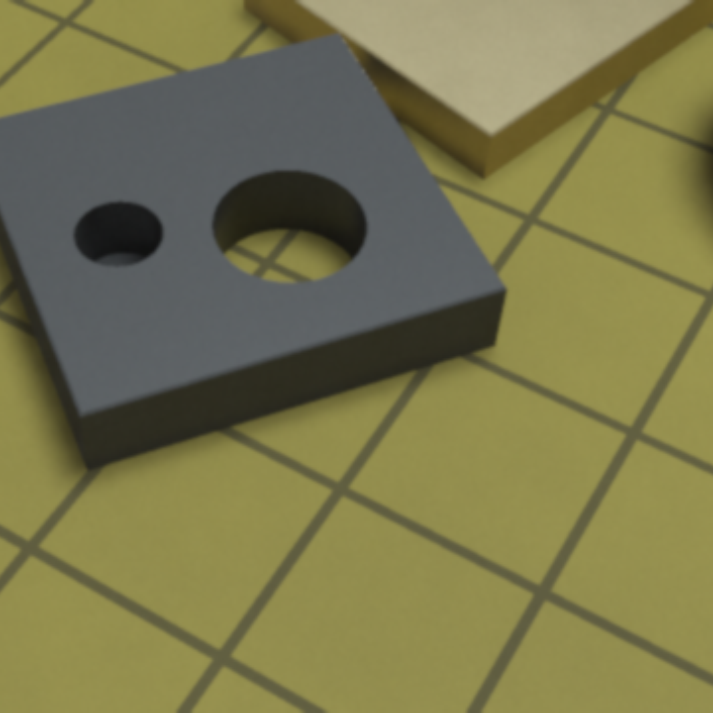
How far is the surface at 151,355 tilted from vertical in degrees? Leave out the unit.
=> 90
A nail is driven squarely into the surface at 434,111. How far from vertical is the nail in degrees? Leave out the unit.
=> 89
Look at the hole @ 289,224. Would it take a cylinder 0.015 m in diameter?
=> yes
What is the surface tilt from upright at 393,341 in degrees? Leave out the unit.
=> 0
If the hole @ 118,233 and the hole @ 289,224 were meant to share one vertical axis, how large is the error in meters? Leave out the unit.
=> 0.034
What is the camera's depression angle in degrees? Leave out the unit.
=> 51
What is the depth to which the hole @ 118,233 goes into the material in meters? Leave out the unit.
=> 0.015
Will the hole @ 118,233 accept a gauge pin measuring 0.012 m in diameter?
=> yes
